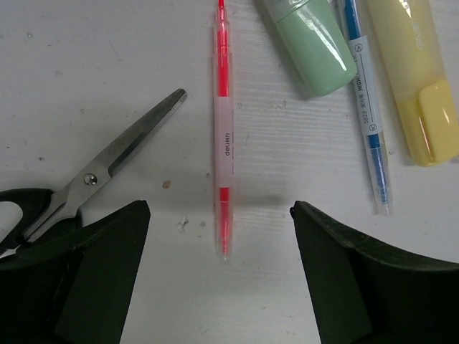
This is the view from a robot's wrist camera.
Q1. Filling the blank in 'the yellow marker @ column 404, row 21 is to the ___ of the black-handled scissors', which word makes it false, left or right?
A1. left

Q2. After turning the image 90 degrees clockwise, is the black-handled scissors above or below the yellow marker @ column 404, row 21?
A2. above

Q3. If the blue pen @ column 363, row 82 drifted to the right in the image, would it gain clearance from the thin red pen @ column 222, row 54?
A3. yes

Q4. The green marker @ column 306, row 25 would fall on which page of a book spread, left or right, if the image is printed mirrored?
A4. left

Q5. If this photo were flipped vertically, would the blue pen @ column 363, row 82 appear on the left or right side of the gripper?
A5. right

